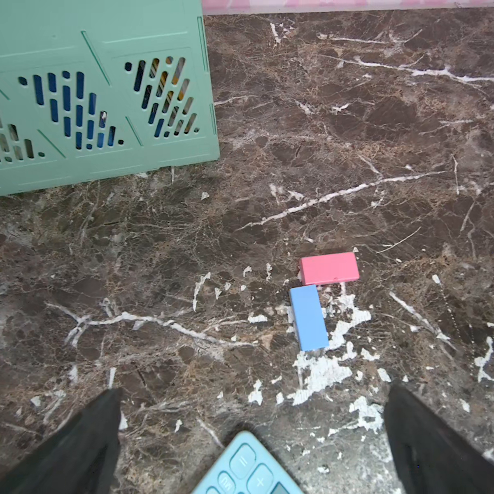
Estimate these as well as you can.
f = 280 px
Forward gap along the gripper's pointing direction between gripper tips and the pink block @ <332, 268>? I need it in centimeters. The pink block @ <332, 268> is 20 cm ahead.
Forward gap along the gripper's pointing direction between gripper tips and the calculator? I need it in centimeters. The calculator is 7 cm ahead.
Forward gap along the gripper's pointing direction between gripper tips and the blue block @ <310, 325>? I need it in centimeters. The blue block @ <310, 325> is 16 cm ahead.
